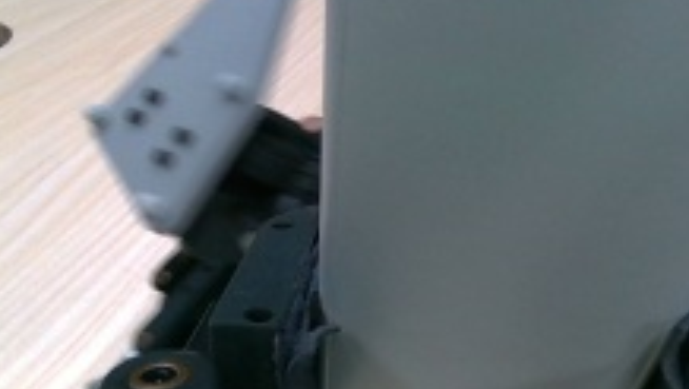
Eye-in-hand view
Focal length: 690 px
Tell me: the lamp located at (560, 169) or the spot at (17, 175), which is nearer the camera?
lamp located at (560, 169)
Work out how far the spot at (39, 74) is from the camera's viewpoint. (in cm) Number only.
47.3
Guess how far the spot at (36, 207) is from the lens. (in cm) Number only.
37.6
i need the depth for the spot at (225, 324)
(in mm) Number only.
75
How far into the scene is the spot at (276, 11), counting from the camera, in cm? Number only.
17.2
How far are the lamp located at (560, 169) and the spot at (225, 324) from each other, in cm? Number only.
3.9
